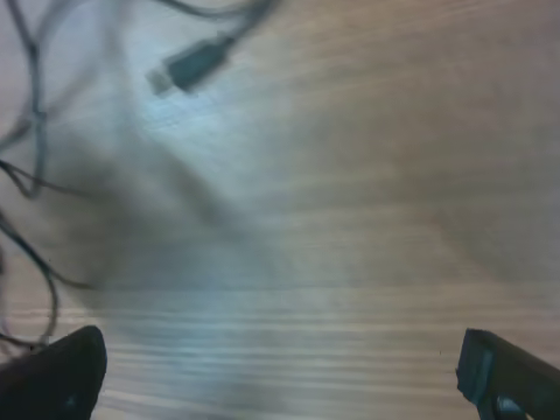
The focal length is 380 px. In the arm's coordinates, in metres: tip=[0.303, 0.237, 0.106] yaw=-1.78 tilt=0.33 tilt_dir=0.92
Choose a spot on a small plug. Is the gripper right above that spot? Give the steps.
Small plug: pixel (187, 69)
Where the gripper would land: (354, 215)
Offset right in the picture ≈ -0.095 m
Offset up in the picture ≈ 0.074 m
Picture right, in the arm's axes = (cos(yaw), sin(yaw)) = (cos(-1.78), sin(-1.78)) = (-0.208, -0.978)
Picture up, in the arm's axes = (-sin(yaw), cos(yaw)) = (0.978, -0.208)
Move = offset right · picture right + offset up · picture up = -0.095 · (-0.208, -0.978) + 0.074 · (0.978, -0.208) = (0.092, 0.078) m
Goal = tip + move = (0.303, 0.237) + (0.092, 0.078) = (0.395, 0.315) m
Length of the move = √(0.092² + 0.078²) = 0.121 m
Lined up (within 0.02 m)? 0.121 ≥ 0.02, so no
